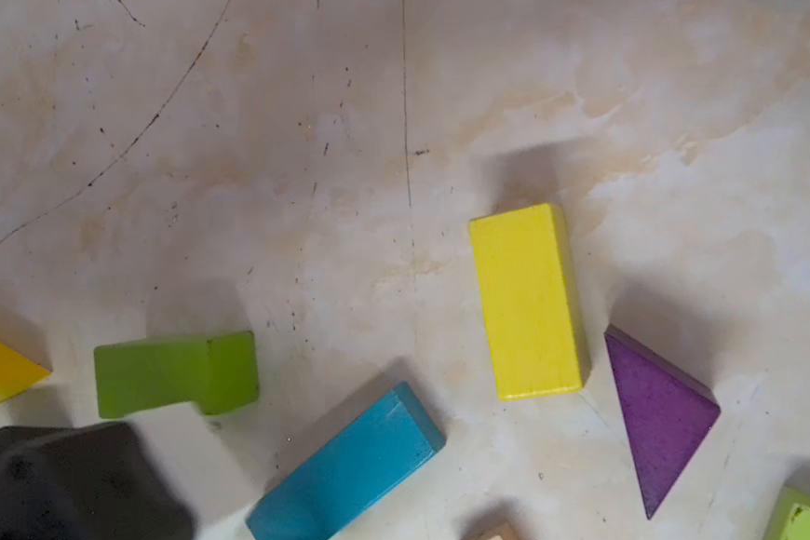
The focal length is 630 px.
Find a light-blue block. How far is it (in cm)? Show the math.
Position in the image: (384, 446)
Edge pixels: (319, 451), (366, 508)
Apparent size = √((366 - 319)² + (508 - 451)²) = 74 px
Real size ≈ 2.9 cm
Distance from the camera = focal length · real size / apparent size = 630 · 2.9 / 74 = 24.7 cm
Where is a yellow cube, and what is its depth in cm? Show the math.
Position in the image: (533, 330)
Edge pixels: (482, 310), (576, 295)
Apparent size = √((576 - 482)² + (310 - 295)²) = 95 px
Real size ≈ 3.2 cm
Distance from the camera = focal length · real size / apparent size = 630 · 3.2 / 95 = 21.2 cm
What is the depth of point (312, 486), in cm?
25.6
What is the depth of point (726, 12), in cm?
21.7
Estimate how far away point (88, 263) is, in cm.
30.6
